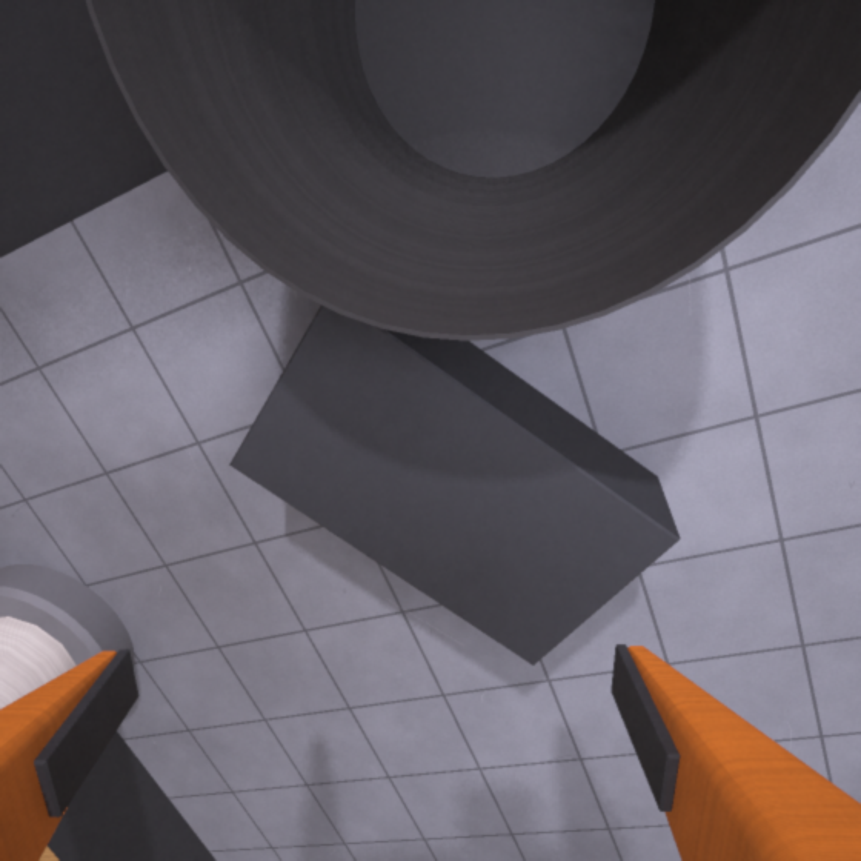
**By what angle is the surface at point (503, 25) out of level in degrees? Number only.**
0

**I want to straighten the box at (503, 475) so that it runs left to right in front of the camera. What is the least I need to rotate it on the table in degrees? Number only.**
34

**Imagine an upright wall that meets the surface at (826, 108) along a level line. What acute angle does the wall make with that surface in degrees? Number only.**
14

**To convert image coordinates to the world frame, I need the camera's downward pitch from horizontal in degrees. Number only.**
64

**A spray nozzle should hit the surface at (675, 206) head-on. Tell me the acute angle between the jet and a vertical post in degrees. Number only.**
70

